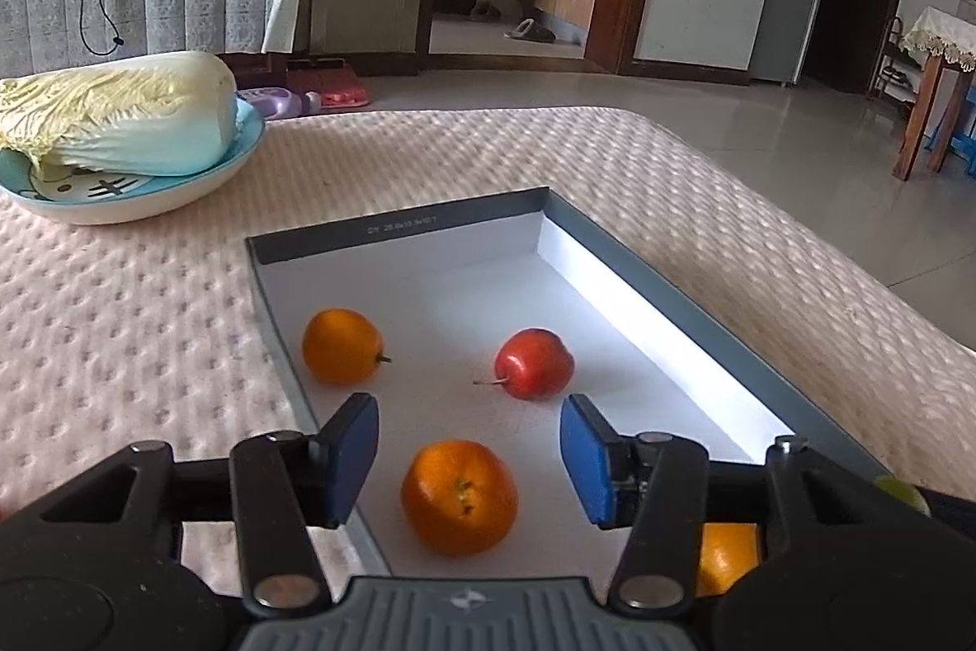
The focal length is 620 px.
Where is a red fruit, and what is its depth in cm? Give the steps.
Position in the image: (534, 366)
Opposite edges: (507, 392), (560, 339)
Size in pixels = sqrt((560 - 507)^2 + (392 - 339)^2) = 75 px
Real size ≈ 3.1 cm
Depth = focal length * real size / size in pixels = 620 * 3.1 / 75 = 25.6 cm
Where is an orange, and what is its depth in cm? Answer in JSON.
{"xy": [460, 497], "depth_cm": 18.4}
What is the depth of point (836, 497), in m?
0.08
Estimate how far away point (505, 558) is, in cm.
19.7
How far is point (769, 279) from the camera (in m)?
0.38
